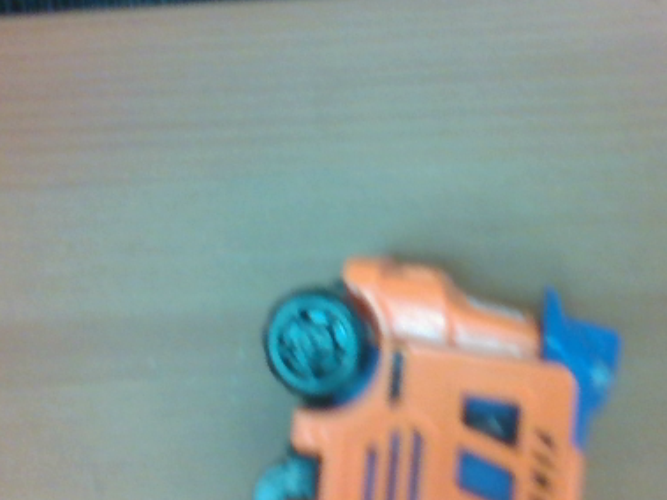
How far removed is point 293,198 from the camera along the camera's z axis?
25.3 cm

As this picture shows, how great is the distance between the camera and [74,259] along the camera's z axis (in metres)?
0.259

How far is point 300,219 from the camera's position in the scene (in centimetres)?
25.2

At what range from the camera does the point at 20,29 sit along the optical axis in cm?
26.5

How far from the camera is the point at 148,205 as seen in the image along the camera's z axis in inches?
10.15
